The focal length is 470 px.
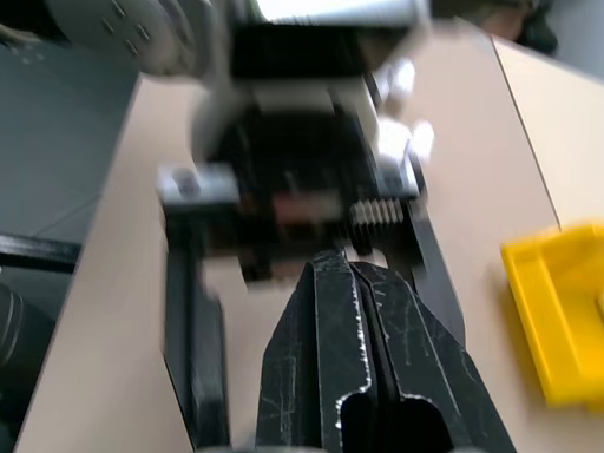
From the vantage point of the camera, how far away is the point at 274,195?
0.12 m

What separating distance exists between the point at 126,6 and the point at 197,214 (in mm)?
105

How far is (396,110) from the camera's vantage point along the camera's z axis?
0.43m

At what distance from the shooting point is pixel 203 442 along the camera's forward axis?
0.09 metres

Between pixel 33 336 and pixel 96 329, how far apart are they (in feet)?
0.81

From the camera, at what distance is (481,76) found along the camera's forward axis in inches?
21.17

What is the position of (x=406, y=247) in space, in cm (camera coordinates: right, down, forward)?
(3.1, 0.6, 13.9)

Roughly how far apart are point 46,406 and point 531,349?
27.9cm

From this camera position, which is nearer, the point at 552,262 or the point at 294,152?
the point at 294,152

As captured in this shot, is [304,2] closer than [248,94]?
Yes

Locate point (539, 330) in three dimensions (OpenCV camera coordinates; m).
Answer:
(0.154, 0.068, 0.294)

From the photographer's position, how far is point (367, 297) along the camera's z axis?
0.249 feet

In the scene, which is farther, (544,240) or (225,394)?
(544,240)

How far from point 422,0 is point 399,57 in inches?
0.45

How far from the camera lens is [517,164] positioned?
453 mm

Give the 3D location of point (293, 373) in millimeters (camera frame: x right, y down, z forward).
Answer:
(-1, 20, 62)

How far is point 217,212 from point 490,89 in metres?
0.49

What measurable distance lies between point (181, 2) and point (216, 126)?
6.8 centimetres

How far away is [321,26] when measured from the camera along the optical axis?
82 mm

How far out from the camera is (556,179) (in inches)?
18.12

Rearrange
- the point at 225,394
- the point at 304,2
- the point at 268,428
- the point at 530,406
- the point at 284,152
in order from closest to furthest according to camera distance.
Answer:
the point at 268,428, the point at 304,2, the point at 225,394, the point at 284,152, the point at 530,406

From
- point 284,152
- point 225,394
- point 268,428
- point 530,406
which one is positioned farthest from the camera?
point 530,406

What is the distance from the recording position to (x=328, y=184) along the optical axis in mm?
124
